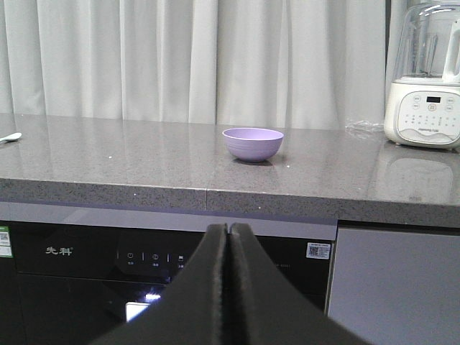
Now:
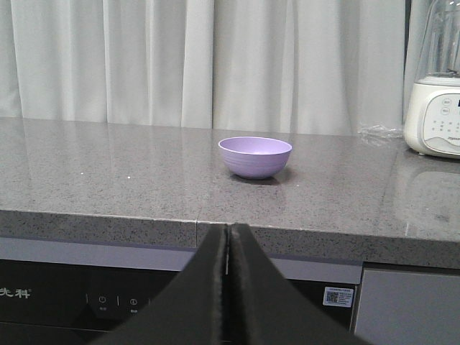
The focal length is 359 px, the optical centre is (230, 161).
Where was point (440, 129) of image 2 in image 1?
[412, 121]
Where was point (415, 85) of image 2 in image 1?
[392, 85]
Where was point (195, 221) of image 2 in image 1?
[205, 189]
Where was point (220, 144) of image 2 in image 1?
[223, 132]
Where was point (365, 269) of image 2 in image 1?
[339, 228]
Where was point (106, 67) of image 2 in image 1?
[122, 70]
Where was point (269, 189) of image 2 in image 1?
[264, 168]
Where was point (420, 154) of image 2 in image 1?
[397, 144]
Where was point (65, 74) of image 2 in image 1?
[85, 76]
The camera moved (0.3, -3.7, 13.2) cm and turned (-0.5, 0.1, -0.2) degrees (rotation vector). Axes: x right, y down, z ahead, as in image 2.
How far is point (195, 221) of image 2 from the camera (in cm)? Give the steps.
Match in image 1: (205, 189)
Lens distortion: small
With the camera's turn undone = (205, 189) rotated by (0.5, -0.1, 0.2) degrees = (204, 186)
Disparity in y = 186 − 221 = -35 px
Pixels from centre = 186 − 161 = 25 px
Depth = (focal length × move down − pixels from centre × move ahead) ÷ disparity = (359 × (-3.7) − 25 × 13.2) ÷ (-35) = (-1328.3 − 330) ÷ (-35) = -1658.3 ÷ (-35) = 47.4 cm
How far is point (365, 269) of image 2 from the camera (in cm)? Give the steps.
Match in image 1: (339, 228)
Lens distortion: small
With the camera's turn undone = (339, 228) rotated by (0.5, -0.1, 0.2) degrees = (338, 225)
Disparity in y = 225 − 269 = -44 px
Pixels from centre = 225 − 161 = 64 px
Depth = (focal length × move down − pixels from centre × move ahead) ÷ disparity = (359 × (-3.7) − 64 × 13.2) ÷ (-44) = (-1328.3 − 844.8) ÷ (-44) = -2173.1 ÷ (-44) = 49.4 cm
